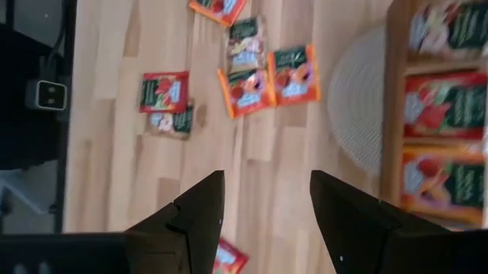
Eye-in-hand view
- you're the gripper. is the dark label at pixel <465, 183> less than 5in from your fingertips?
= no
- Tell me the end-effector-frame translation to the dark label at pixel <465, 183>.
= right 7.6in, then down 2.6in, then forward 4.2in
